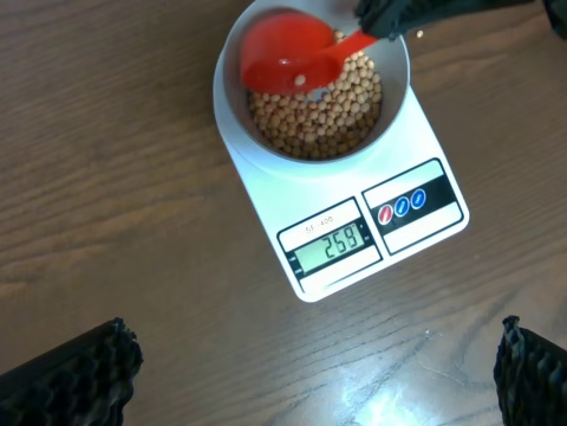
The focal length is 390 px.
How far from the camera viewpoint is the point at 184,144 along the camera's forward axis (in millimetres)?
330

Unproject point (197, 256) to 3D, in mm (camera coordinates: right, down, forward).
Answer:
(-69, 35, 322)

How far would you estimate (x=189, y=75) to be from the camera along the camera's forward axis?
0.334m

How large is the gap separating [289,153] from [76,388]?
0.211 metres

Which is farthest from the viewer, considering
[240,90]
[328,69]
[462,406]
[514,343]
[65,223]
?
[65,223]

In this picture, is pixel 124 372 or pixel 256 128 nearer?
pixel 124 372

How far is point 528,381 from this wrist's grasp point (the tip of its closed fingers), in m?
0.049

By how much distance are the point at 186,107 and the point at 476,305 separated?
293 millimetres

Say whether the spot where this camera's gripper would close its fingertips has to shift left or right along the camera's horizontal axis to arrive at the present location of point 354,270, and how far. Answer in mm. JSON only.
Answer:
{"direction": "right", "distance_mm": 47}

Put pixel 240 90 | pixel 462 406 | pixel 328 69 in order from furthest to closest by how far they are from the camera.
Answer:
pixel 462 406 → pixel 240 90 → pixel 328 69

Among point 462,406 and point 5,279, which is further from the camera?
point 5,279

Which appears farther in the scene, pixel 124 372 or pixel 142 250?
pixel 142 250

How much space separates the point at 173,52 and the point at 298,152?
155 millimetres

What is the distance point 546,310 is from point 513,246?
0.193 feet

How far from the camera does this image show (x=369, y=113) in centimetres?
27.1

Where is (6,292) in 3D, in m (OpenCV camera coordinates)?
(-0.224, 0.065, 0.332)

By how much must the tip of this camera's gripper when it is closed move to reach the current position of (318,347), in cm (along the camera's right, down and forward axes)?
(2.0, 7.4, 21.4)

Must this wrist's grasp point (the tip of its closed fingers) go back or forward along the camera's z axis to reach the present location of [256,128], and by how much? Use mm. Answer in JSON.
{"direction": "forward", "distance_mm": 178}

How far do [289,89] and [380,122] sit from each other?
6.7 cm

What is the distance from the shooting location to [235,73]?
0.255 m

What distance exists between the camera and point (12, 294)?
0.332m

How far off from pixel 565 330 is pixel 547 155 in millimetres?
147

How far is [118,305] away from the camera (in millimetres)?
324

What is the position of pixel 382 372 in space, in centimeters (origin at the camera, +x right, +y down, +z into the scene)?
(8.0, 12.9, 30.3)

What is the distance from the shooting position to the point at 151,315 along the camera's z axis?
321 millimetres

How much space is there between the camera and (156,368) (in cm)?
31.8

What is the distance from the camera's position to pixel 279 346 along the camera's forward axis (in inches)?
12.26
